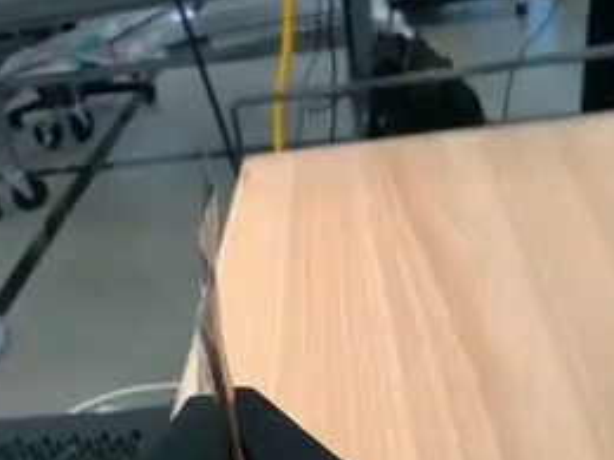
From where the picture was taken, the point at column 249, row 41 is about 219 centimeters away.
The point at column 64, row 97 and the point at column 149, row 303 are 132 centimeters apart.
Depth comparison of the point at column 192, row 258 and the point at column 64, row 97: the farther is the point at column 64, row 97.
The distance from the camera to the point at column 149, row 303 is 195 centimeters.
